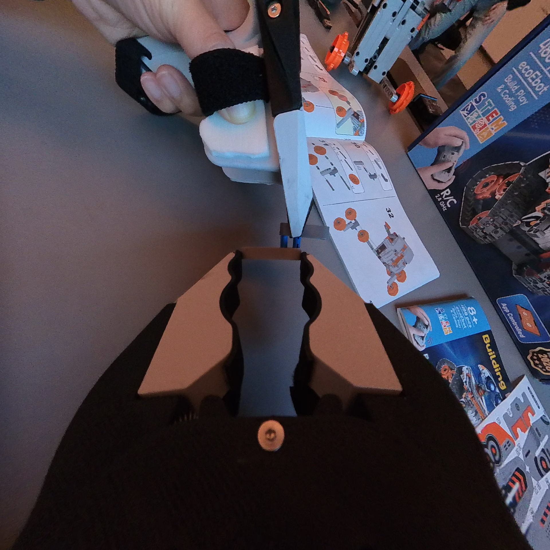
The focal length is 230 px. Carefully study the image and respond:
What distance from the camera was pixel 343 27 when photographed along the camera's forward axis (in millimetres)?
393

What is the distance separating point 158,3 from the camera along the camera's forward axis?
0.338ft

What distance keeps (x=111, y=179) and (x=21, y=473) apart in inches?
5.82

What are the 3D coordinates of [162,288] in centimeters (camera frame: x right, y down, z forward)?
(-6.6, 0.8, 13.5)

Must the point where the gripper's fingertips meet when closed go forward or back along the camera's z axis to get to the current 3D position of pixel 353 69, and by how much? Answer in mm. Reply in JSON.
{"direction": "forward", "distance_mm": 133}

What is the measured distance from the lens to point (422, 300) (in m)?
0.227

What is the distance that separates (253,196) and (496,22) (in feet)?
10.246

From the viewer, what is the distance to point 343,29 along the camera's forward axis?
0.388 metres

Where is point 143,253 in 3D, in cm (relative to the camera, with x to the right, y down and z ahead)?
(-7.8, -1.2, 13.7)

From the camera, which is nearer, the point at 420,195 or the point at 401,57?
the point at 420,195

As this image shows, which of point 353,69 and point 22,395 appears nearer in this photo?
point 22,395

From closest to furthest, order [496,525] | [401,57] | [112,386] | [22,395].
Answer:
[496,525] → [112,386] → [22,395] → [401,57]

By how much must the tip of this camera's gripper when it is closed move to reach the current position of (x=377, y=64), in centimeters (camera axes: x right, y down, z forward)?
(14.7, -28.5, 17.3)

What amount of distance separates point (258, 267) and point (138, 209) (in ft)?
0.278

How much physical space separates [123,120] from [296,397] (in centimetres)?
22.1

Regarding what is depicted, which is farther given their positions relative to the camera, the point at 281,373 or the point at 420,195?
the point at 420,195

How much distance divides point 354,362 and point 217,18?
0.180m

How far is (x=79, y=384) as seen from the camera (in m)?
0.106

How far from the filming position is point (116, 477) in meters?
0.044

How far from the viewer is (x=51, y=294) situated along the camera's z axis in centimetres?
11.3

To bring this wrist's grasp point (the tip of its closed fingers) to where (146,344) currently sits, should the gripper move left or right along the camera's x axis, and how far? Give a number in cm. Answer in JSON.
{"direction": "left", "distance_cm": 4.1}

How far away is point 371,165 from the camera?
0.856 ft

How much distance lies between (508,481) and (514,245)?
0.218m

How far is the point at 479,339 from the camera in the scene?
0.232 metres

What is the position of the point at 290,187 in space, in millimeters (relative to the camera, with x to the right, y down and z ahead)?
(9, -49, 129)

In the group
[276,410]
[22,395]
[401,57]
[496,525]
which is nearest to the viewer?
[496,525]

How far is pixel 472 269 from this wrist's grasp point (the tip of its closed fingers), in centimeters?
27.8
